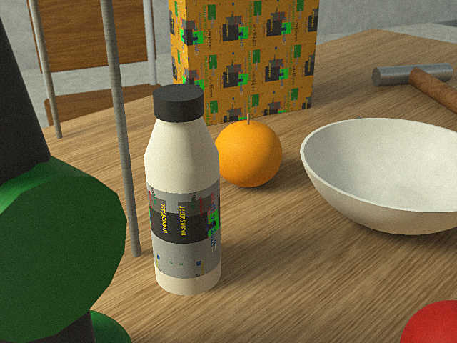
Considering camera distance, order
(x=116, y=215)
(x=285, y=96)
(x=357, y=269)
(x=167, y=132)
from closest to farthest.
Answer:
(x=116, y=215), (x=167, y=132), (x=357, y=269), (x=285, y=96)

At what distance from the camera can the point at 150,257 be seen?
0.373 meters

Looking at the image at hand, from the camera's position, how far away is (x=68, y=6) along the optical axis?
66.06 inches

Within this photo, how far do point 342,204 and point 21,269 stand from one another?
0.252 m

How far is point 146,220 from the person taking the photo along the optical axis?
0.416 m

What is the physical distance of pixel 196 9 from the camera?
0.516 m

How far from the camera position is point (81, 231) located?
0.618ft

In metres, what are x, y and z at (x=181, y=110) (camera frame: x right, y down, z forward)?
(-0.027, -0.035, 0.281)

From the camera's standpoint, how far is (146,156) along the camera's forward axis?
0.302m

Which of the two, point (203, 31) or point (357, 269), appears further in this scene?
point (203, 31)

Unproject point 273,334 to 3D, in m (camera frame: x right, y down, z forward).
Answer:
(0.028, 0.101, 0.307)

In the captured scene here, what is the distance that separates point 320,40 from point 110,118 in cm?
392.6

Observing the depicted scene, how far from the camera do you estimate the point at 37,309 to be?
18.3 cm

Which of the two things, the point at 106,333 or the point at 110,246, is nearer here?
the point at 110,246

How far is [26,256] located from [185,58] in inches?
15.90

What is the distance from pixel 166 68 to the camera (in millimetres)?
3598

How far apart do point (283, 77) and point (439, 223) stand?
29.9 centimetres
